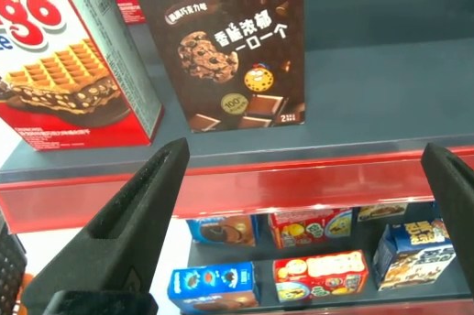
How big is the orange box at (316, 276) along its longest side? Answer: 14.0cm
